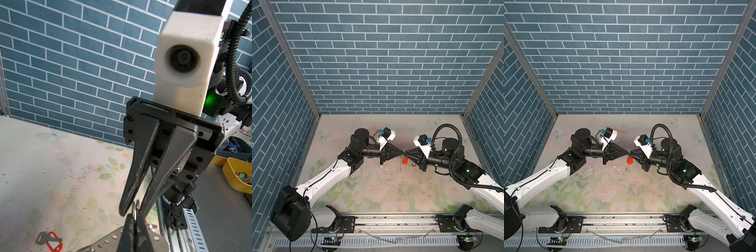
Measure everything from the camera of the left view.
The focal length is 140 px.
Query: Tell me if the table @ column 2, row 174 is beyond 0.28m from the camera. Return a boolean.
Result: True
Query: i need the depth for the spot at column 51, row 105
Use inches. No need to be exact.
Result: 28in
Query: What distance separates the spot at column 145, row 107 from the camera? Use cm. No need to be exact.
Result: 14cm
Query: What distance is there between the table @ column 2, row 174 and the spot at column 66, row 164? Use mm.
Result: 173mm
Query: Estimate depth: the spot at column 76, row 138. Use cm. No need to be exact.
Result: 65cm
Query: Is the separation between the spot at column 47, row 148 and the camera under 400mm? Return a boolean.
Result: False
